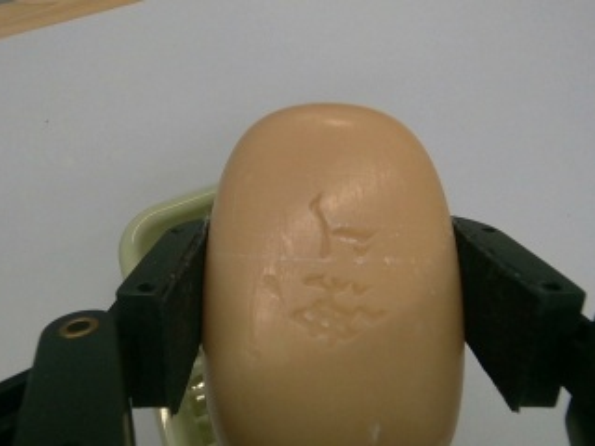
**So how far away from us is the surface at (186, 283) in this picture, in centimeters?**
Depth: 7.5 centimeters.

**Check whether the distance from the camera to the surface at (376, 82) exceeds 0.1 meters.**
Yes

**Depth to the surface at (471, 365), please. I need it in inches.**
It's about 6.6 inches away.

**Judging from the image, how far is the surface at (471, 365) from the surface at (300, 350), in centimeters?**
Around 12.5 centimeters, point to point.

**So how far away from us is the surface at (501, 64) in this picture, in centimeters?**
That's 25.2 centimeters.

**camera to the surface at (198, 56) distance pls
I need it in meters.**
Depth: 0.253 meters.

